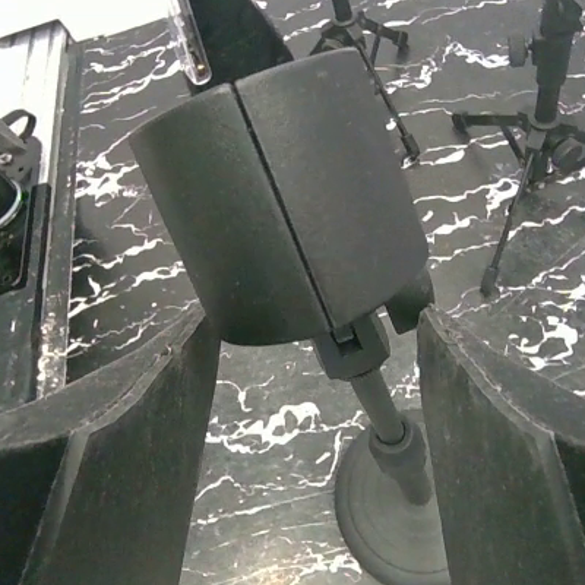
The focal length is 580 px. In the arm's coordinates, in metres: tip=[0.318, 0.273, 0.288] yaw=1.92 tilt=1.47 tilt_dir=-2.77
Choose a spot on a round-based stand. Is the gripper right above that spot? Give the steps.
Round-based stand: at (391, 536)
Where the gripper would land: (316, 318)
Gap right in the picture ≈ -0.008 m, ignoring height (the point only appears right of the landing spot because of the viewpoint)
Gap up in the picture ≈ -0.015 m
Picture right, in the arm's axes = (cos(yaw), sin(yaw)) = (cos(1.92), sin(1.92)) = (-0.342, 0.940)
Picture up, in the arm's axes = (-sin(yaw), cos(yaw)) = (-0.940, -0.342)
Move = gap right × picture right + gap up × picture up = -0.008 × (-0.342, 0.940) + (-0.015) × (-0.940, -0.342) = (0.017, -0.002) m
Goal = tip + move = (0.318, 0.273) + (0.017, -0.002) = (0.335, 0.271) m
Length of the move = √(0.017² + (-0.002)²) = 0.017 m
Lined up (within 0.02 m)? 0.017 < 0.02, so yes
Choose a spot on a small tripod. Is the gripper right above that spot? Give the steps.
Small tripod: at (345, 31)
Where the gripper would land: (316, 318)
Gap right in the picture ≈ -0.011 m, ignoring height (the point only appears right of the landing spot because of the viewpoint)
Gap up in the picture ≈ 0.350 m
Picture right, in the arm's axes = (cos(yaw), sin(yaw)) = (cos(1.92), sin(1.92)) = (-0.342, 0.940)
Picture up, in the arm's axes = (-sin(yaw), cos(yaw)) = (-0.940, -0.342)
Move = gap right × picture right + gap up × picture up = -0.011 × (-0.342, 0.940) + 0.350 × (-0.940, -0.342) = (-0.325, -0.130) m
Goal = tip + move = (0.318, 0.273) + (-0.325, -0.130) = (-0.007, 0.143) m
Length of the move = √((-0.325)² + (-0.130)²) = 0.350 m
Lined up (within 0.02 m)? 0.350 ≥ 0.02, so no
